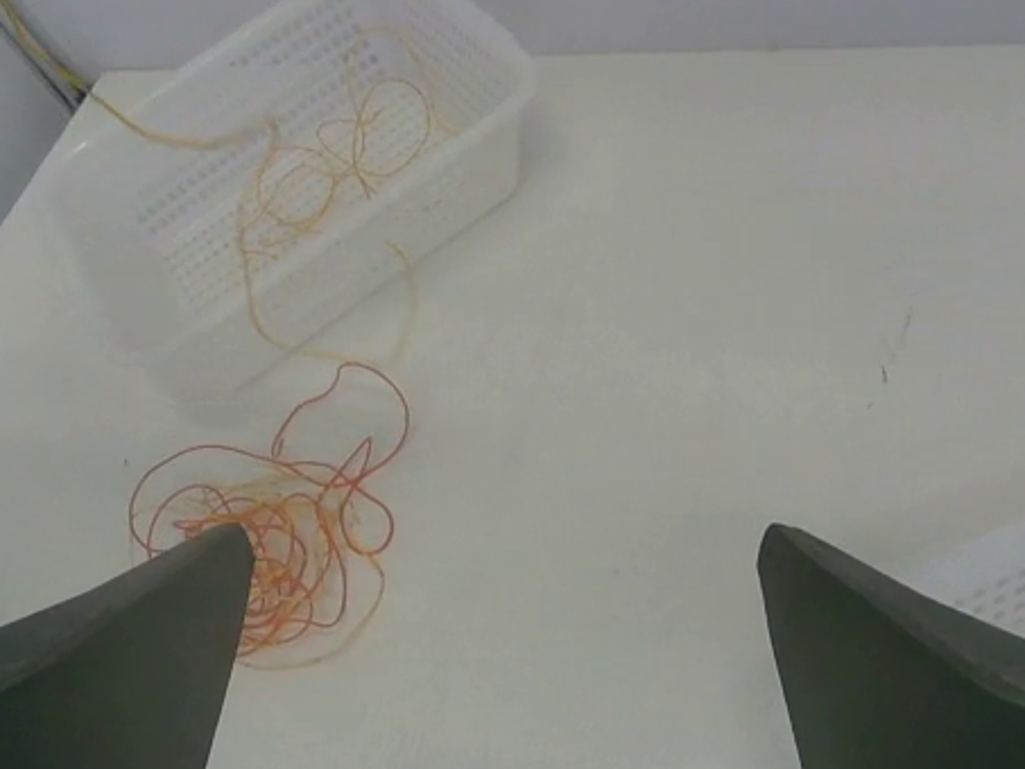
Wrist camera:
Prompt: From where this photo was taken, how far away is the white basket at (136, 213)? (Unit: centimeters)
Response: 73.5

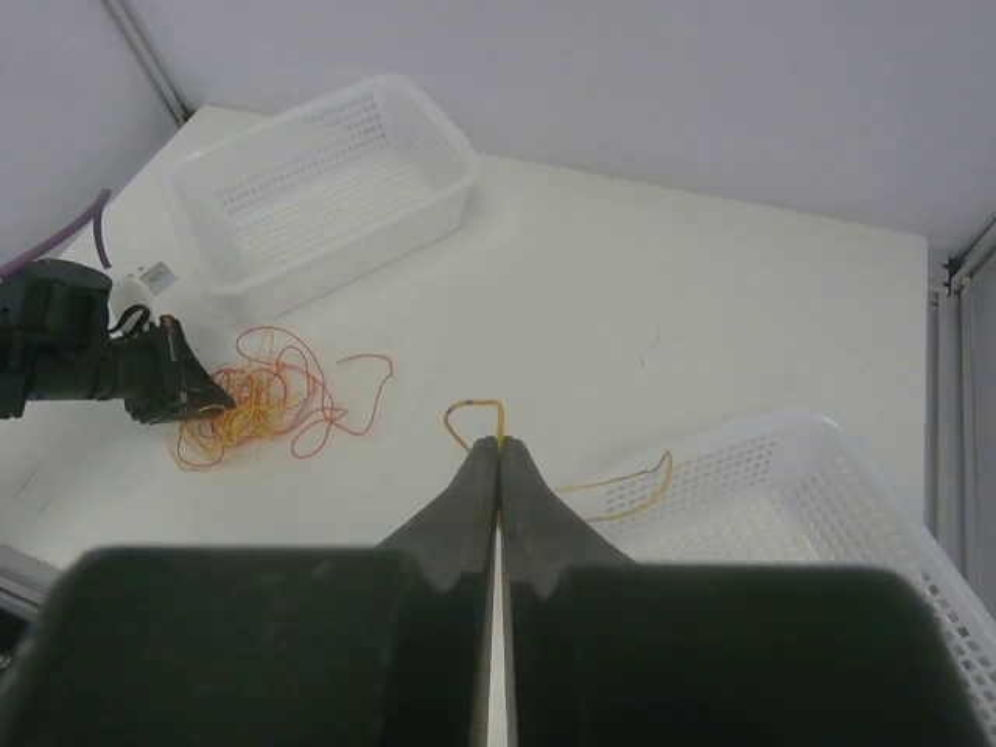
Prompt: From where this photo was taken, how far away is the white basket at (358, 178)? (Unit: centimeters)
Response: 88.1

